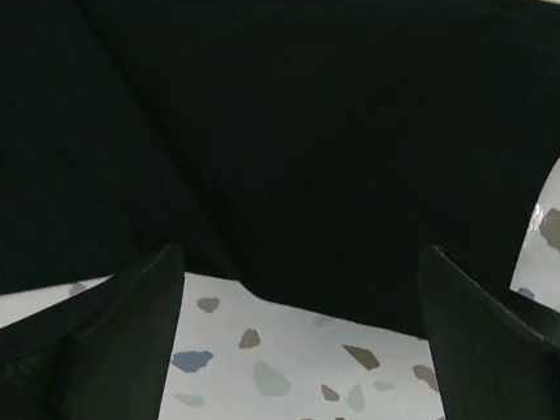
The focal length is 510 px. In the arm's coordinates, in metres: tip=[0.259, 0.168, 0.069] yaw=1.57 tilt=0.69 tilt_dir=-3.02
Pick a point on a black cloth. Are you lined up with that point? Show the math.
Black cloth: pixel (118, 80)
Going straight down, the gripper lands at: (316, 214)
Gap right in the picture: about -0.078 m
Gap up in the picture: about 0.053 m
Picture right, in the arm's axes = (cos(yaw), sin(yaw)) = (cos(1.57), sin(1.57)) = (0.001, 1.000)
Picture up, in the arm's axes = (-sin(yaw), cos(yaw)) = (-1.000, 0.001)
Move = gap right * picture right + gap up * picture up = -0.078 * (0.001, 1.000) + 0.053 * (-1.000, 0.001) = (-0.053, -0.078) m
Target = tip + move = (0.259, 0.168) + (-0.053, -0.078) = (0.206, 0.090) m
Length of the move = sqrt((-0.053)^2 + (-0.078)^2) = 0.094 m
Lined up (within 0.02 m)? 0.094 >= 0.02, so no
